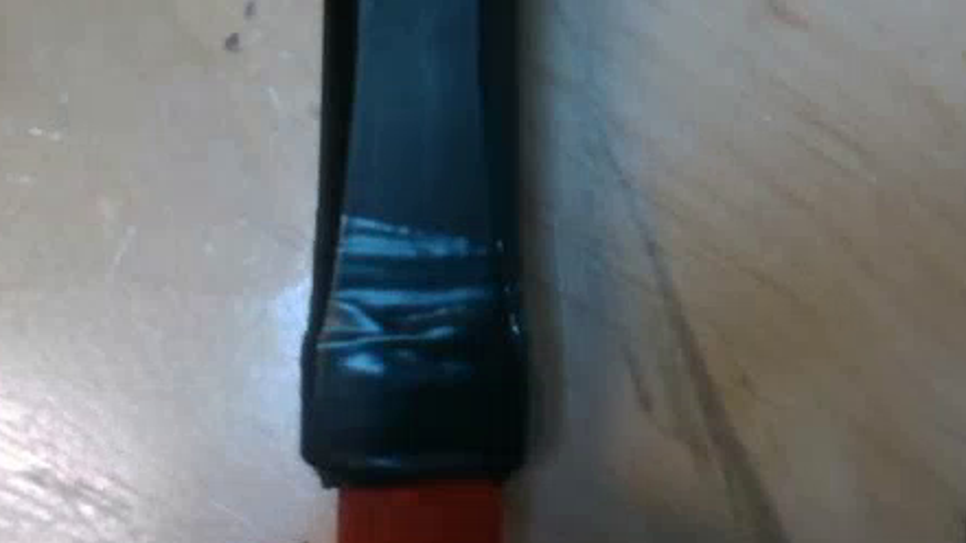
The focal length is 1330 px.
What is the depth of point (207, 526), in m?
0.173
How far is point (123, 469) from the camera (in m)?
0.172
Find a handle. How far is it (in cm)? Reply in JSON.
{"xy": [415, 333], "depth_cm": 14.6}
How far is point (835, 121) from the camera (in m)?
0.178
